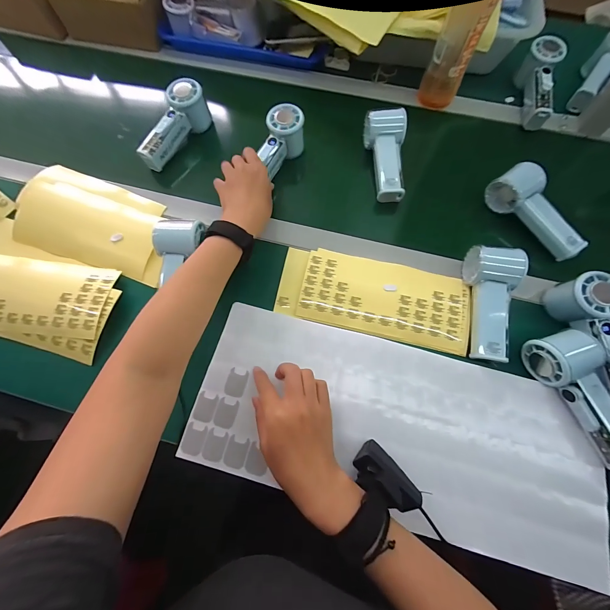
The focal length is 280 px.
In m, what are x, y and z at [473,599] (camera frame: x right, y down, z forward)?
(0.149, 0.259, 0.251)

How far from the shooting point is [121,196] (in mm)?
453

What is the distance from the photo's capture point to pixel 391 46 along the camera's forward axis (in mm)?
533

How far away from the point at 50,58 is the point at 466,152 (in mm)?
1038

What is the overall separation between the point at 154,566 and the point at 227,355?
32.4 cm

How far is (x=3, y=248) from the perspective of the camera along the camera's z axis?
42.3 cm

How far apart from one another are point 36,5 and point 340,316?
824 millimetres

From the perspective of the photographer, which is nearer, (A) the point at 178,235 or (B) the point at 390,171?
(A) the point at 178,235

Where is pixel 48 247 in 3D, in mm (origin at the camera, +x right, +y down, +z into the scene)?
(-380, -85, 422)

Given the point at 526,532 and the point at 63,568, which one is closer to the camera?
the point at 63,568

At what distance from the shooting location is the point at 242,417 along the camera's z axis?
34.6 cm

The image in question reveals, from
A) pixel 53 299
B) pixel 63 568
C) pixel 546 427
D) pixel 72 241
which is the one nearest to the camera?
pixel 63 568

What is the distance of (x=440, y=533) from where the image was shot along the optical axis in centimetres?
30.1

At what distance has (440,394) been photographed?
347mm

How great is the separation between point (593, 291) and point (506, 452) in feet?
0.723

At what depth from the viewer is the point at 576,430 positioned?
13.30 inches

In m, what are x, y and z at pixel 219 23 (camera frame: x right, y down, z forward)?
(-0.166, -0.546, 0.551)

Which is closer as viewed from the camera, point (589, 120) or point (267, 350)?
point (267, 350)

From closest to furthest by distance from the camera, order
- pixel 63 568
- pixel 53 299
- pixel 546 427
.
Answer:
1. pixel 63 568
2. pixel 546 427
3. pixel 53 299

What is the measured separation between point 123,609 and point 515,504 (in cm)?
50.0

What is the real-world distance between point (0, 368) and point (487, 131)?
39.70 inches

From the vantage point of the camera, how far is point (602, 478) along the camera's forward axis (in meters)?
0.323

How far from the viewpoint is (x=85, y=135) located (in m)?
0.561
